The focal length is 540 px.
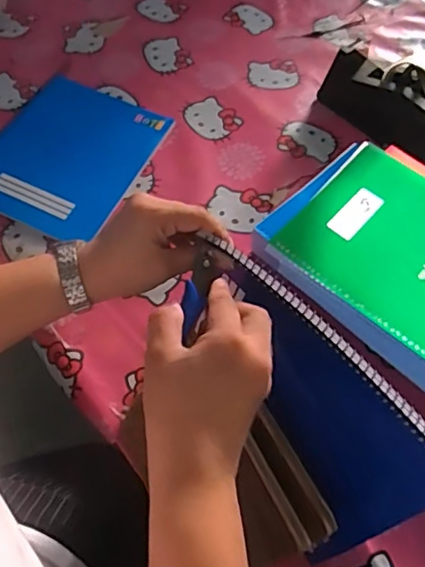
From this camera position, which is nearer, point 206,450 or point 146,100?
point 206,450

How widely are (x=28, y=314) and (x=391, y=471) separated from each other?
1.046 feet

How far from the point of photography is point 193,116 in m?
0.776

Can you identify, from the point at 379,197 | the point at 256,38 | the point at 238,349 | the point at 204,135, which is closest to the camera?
the point at 238,349

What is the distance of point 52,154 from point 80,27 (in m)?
0.280

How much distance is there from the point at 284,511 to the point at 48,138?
0.549m

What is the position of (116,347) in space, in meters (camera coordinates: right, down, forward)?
(-0.105, 0.069, 0.592)

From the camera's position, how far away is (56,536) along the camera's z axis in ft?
1.583

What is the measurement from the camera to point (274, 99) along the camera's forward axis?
31.82 inches

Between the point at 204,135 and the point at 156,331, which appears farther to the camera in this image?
the point at 204,135

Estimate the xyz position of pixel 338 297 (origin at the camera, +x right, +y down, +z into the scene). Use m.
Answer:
(0.121, 0.013, 0.537)

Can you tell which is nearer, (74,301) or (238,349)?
(238,349)

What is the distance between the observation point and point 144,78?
31.79 inches

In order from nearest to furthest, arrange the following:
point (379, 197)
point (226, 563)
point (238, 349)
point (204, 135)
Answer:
point (226, 563), point (238, 349), point (379, 197), point (204, 135)

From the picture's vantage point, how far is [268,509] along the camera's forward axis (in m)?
0.478

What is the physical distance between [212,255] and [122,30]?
59.7 centimetres

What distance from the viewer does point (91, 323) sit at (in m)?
0.604

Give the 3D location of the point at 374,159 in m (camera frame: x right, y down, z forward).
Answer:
(0.187, -0.144, 0.629)

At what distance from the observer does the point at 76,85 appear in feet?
2.566

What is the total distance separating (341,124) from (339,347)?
479 mm

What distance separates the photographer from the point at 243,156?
748 mm

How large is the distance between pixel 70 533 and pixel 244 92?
0.624 m

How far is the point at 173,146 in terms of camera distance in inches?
29.28
